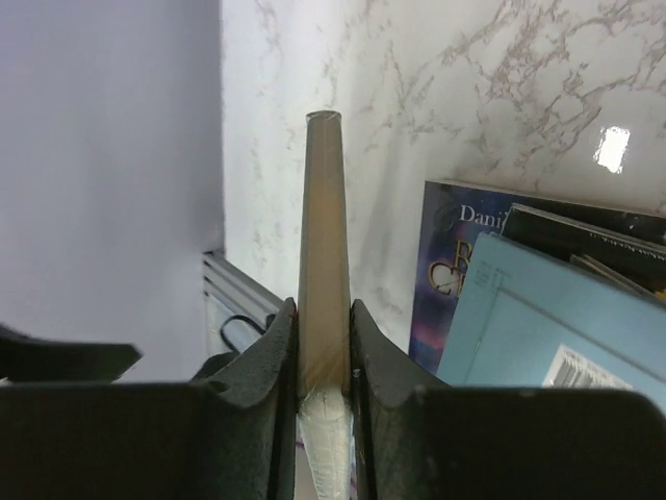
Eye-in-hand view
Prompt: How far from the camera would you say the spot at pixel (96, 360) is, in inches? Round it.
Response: 11 inches

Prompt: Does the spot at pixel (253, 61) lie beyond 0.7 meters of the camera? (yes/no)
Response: No

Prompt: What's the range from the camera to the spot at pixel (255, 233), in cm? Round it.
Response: 55 centimeters

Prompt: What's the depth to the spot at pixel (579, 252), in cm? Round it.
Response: 21 centimeters

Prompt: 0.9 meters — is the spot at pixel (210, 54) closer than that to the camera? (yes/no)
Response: Yes

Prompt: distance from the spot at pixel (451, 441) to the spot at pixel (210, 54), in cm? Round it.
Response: 67 centimeters

